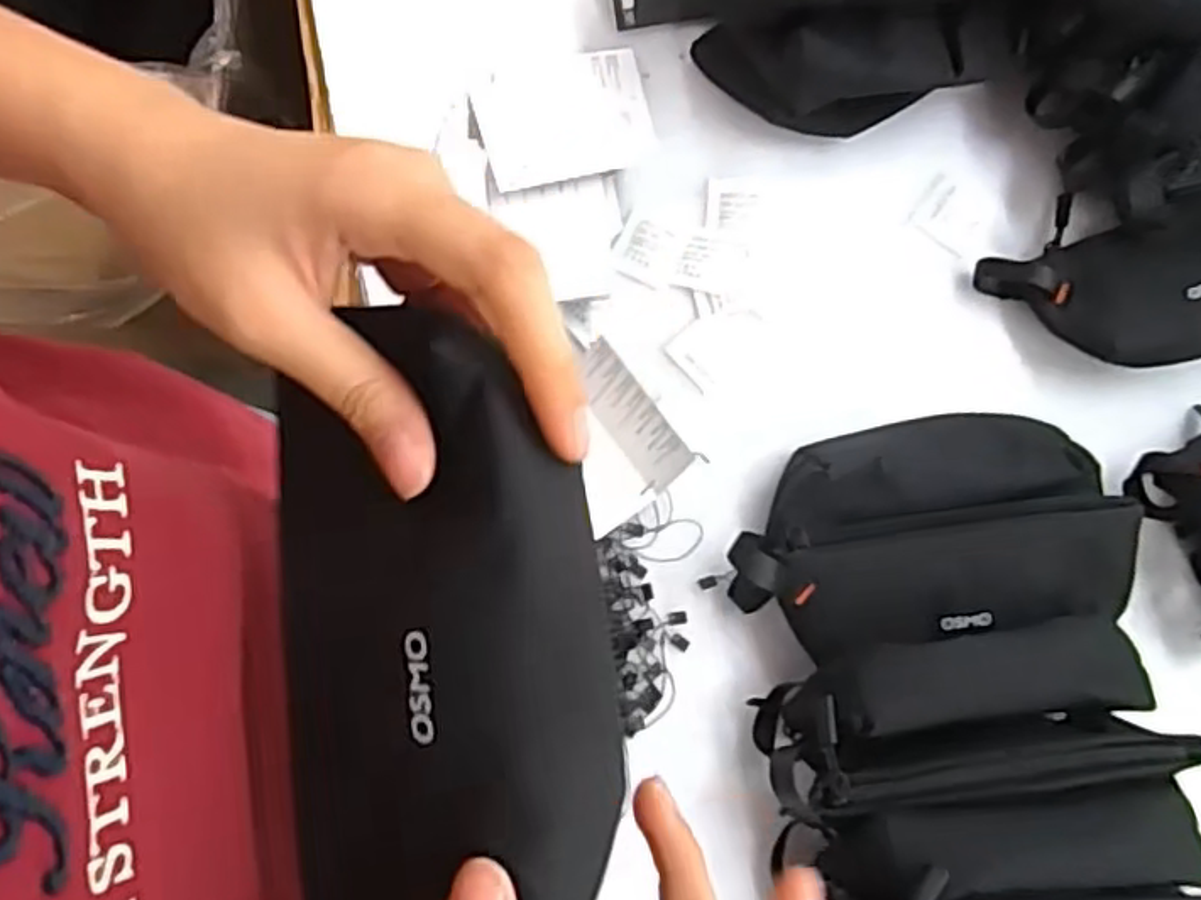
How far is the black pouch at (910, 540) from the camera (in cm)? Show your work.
Opposite edges: (731, 568), (1137, 505)
Physical size ≈ 23.1 cm
Apparent size = √((1137 − 731)² + (568 − 505)²) = 411 px
Focal length ≈ 970 px
Depth = focal length × physical size ÷ apparent size = 970 × 23.1 ÷ 411 = 54.5 cm
